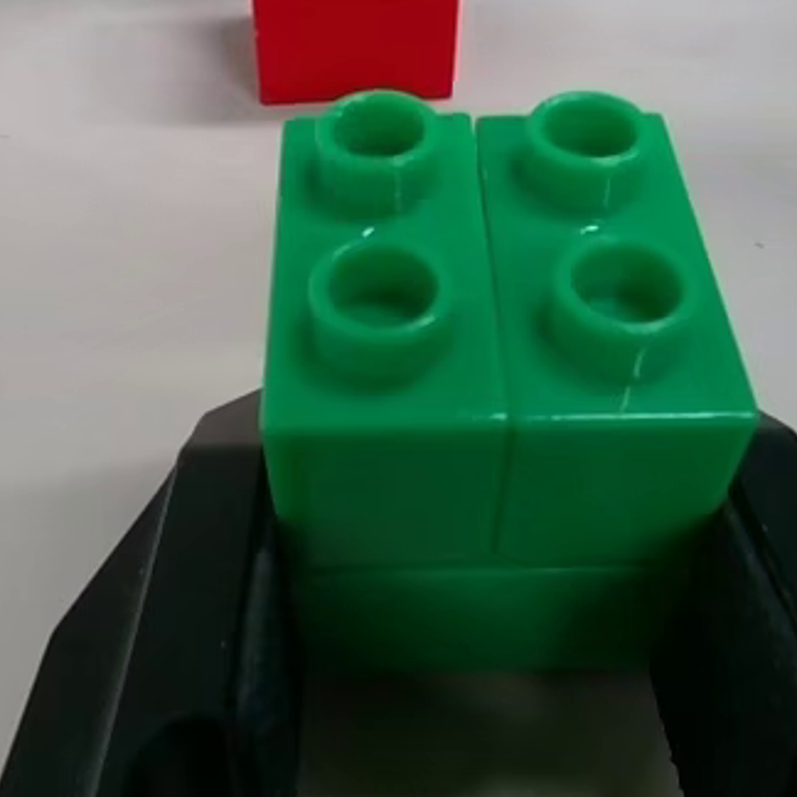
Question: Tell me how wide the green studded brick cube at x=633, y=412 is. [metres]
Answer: I'd put it at 0.016 m.

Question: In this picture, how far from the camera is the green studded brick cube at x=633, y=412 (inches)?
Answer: About 2.5 in.

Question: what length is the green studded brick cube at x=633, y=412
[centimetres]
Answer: Looks like 3.8 cm.

